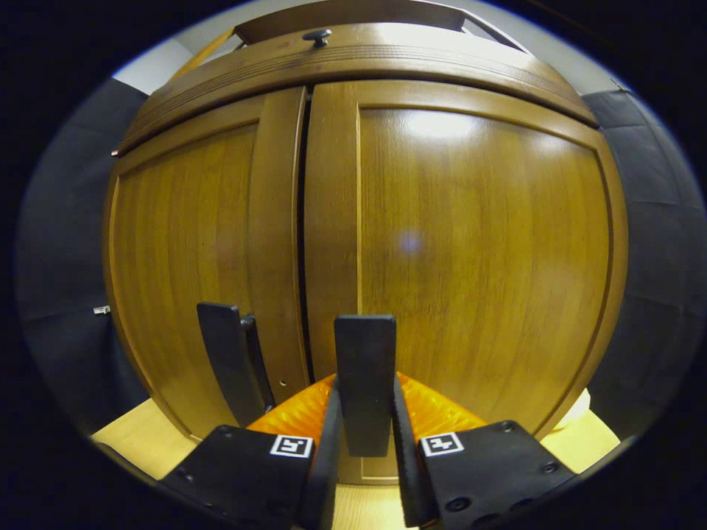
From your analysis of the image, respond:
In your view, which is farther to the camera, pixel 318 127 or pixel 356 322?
pixel 318 127

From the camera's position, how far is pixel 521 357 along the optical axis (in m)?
0.133

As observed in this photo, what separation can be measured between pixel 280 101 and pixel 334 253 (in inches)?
5.44

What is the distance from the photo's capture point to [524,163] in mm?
116

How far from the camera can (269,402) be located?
13.7 centimetres

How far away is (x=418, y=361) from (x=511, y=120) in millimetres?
208

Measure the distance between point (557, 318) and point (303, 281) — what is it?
190mm

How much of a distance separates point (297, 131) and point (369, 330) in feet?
0.480

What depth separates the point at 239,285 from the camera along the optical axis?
0.151m

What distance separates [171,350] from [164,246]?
0.118m

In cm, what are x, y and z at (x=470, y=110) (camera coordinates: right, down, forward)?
(7.9, -12.2, 11.4)

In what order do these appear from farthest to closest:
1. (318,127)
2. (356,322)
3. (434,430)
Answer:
1. (318,127)
2. (356,322)
3. (434,430)

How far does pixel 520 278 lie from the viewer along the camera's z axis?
127 millimetres

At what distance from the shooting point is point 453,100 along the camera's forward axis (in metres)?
0.114

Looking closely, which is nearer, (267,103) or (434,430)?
(434,430)

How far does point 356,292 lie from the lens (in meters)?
0.137

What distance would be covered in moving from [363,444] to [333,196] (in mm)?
174

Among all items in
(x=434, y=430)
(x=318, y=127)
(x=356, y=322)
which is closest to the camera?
(x=434, y=430)

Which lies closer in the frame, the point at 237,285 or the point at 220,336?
the point at 220,336

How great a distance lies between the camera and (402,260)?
0.442ft

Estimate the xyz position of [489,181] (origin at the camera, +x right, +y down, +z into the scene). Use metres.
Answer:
(0.084, -0.060, 0.122)

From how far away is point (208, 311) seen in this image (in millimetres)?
113

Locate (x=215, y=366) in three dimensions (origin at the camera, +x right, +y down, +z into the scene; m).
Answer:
(-0.090, 0.073, 0.120)
